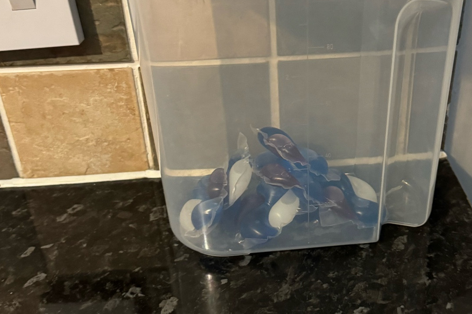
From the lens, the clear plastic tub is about 17 in away.
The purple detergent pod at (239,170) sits 19 in from the camera.
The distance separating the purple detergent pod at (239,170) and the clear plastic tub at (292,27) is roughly 4 in.
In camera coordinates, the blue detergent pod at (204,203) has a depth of 19 in.
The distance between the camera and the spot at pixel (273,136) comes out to 18 in.
